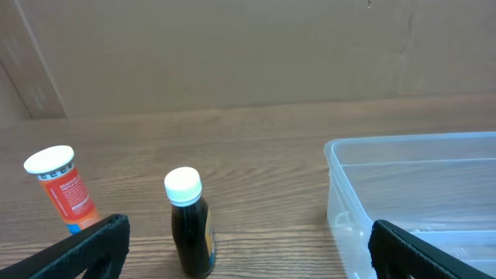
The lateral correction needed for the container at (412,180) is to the right.
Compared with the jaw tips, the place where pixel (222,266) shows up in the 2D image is lower.
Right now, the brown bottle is 136 mm from the gripper tips.
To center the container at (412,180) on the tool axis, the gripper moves 193 mm right and 100 mm down.
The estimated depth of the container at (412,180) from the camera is 294 mm.
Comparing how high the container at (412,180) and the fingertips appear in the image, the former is higher.
